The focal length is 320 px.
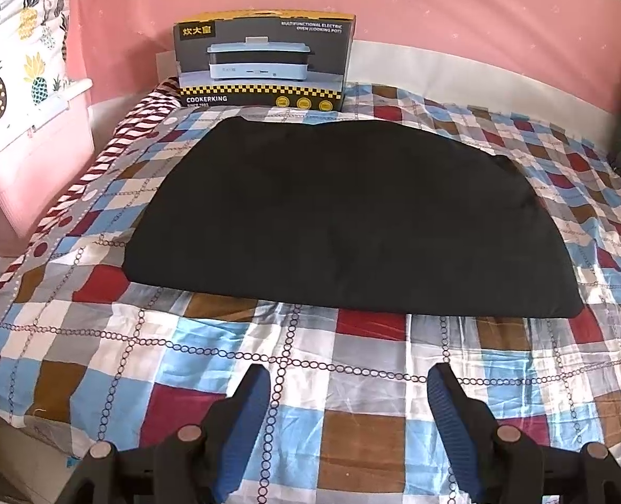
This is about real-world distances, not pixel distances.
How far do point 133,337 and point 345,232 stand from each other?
249mm

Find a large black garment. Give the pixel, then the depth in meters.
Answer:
(347,218), 0.348 meters

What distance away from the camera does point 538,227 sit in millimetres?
339

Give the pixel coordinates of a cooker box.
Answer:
(265,63)

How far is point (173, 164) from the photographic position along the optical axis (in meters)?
0.55

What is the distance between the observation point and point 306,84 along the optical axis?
70.9 cm

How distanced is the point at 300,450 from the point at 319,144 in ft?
1.25

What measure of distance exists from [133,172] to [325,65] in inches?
18.65

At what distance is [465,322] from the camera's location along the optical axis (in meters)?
0.33

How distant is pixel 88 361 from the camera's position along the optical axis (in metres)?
0.27

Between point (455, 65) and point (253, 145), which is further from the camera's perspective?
point (455, 65)

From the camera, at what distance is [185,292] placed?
338mm

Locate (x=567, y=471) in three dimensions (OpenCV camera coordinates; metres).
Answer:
(0.064, 0.054, 0.048)

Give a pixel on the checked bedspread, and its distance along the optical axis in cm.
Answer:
(331,397), 26.3 cm

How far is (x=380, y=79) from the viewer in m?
0.86

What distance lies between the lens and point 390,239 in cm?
33.4

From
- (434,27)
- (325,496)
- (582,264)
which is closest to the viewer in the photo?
(325,496)

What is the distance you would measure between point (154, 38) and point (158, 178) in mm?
699

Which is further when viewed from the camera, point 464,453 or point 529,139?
point 529,139

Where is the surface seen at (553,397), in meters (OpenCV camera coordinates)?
(0.260, 0.152, 0.250)
